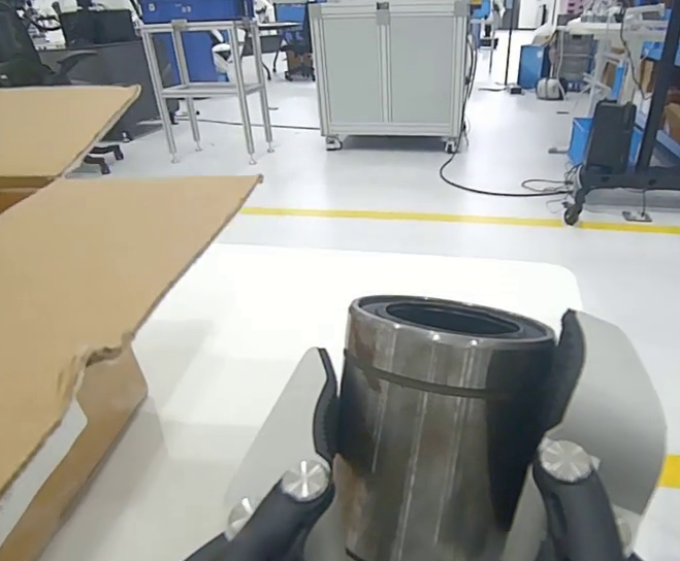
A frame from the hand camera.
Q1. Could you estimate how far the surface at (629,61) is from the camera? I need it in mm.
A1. 2394 millimeters

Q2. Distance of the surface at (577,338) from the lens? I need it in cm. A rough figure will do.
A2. 9 centimeters

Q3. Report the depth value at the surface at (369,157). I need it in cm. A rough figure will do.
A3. 348 centimeters

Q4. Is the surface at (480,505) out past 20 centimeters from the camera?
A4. No

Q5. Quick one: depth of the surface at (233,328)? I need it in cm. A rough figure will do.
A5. 45 centimeters

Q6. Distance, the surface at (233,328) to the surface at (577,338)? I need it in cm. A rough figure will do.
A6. 39 centimeters

